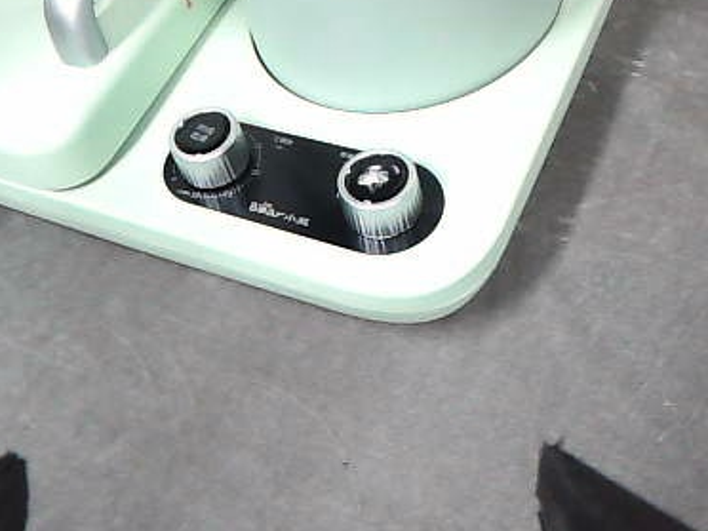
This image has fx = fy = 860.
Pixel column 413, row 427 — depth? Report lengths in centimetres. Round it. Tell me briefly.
Pixel column 413, row 427 sits 37 centimeters from the camera.

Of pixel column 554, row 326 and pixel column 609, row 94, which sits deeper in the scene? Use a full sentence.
Of pixel column 554, row 326 and pixel column 609, row 94, the more remote from the camera is pixel column 609, row 94.

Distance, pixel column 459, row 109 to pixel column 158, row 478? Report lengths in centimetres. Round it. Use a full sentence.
The distance of pixel column 459, row 109 from pixel column 158, row 478 is about 21 centimeters.

